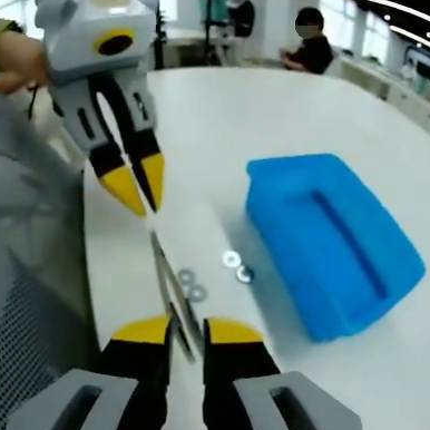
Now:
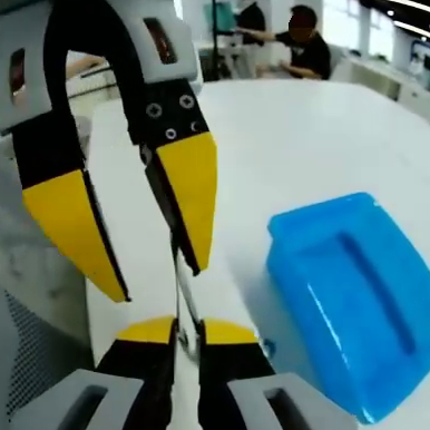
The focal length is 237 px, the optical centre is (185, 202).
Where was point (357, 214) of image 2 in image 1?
[328, 173]
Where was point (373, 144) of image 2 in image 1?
[350, 128]
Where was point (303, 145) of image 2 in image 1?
[283, 122]
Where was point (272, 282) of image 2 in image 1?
[250, 218]
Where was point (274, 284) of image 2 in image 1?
[252, 220]
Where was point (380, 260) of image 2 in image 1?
[348, 210]
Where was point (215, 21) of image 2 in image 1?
[209, 12]
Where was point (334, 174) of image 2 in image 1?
[310, 146]
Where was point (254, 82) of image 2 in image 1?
[242, 71]
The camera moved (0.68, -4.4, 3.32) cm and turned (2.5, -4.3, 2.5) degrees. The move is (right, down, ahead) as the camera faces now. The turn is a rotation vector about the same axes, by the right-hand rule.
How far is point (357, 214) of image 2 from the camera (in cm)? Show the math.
Same point in image 1: (328, 173)
Lens distortion: too large to triangulate
Estimated depth ~ 18.8 cm
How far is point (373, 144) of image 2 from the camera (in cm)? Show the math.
Same point in image 1: (350, 128)
Lens distortion: too large to triangulate
Estimated depth ~ 36.2 cm
